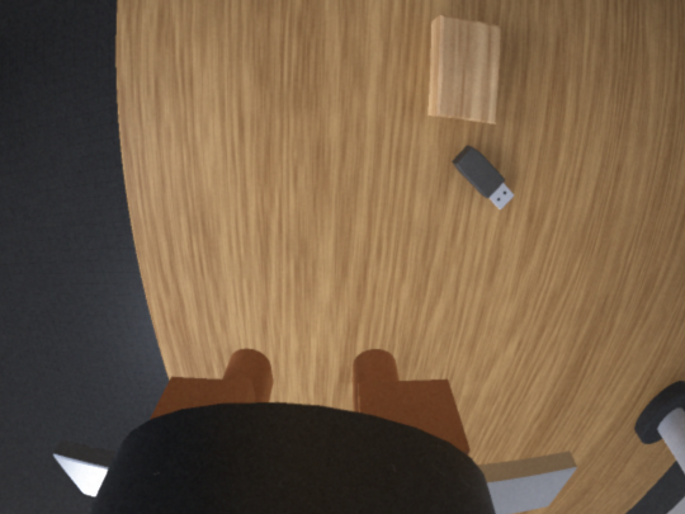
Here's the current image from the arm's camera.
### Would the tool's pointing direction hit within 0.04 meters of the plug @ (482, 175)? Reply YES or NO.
NO

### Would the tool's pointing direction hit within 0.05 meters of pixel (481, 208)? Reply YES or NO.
NO

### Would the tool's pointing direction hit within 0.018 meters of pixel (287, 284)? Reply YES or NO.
NO

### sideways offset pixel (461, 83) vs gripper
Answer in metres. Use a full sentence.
To line the gripper up with pixel (461, 83), it needs to move 0.065 meters to the right.

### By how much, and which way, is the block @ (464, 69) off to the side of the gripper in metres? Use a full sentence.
The sideways correction needed to align the end effector with the block @ (464, 69) is 0.067 meters to the right.

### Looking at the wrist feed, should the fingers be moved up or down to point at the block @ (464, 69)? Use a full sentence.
From the wrist cam's viewpoint, getting the tool on the block @ (464, 69) means going up.

